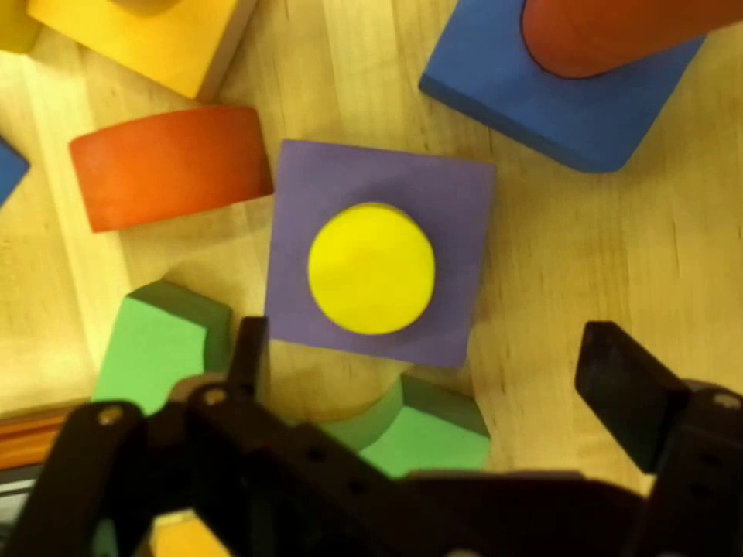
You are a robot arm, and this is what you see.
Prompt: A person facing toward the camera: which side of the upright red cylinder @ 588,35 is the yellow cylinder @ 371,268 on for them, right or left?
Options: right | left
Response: right

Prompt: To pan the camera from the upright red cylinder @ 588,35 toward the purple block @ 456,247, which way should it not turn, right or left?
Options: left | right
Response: right

